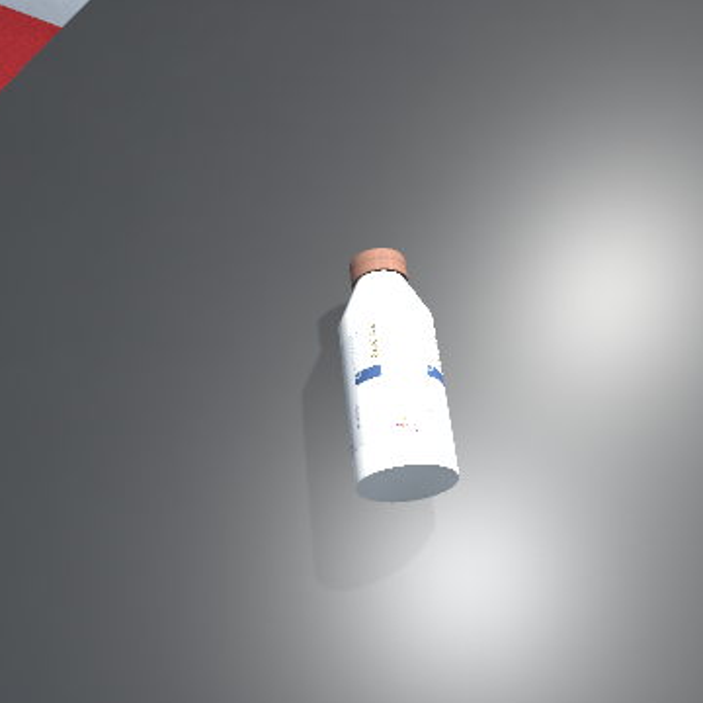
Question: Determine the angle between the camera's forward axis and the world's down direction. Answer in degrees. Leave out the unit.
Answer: 29

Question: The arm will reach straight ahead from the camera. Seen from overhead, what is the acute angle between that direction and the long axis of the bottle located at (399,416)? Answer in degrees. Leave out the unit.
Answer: 7

